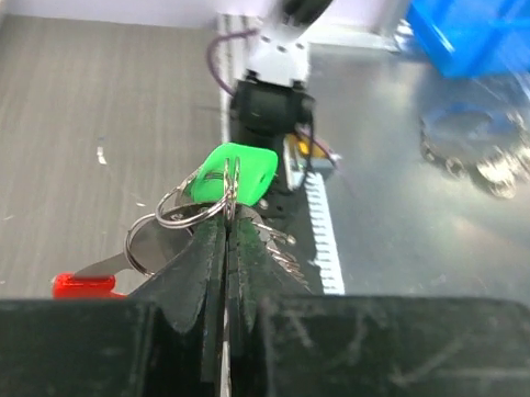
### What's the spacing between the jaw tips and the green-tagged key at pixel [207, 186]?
1.6 centimeters

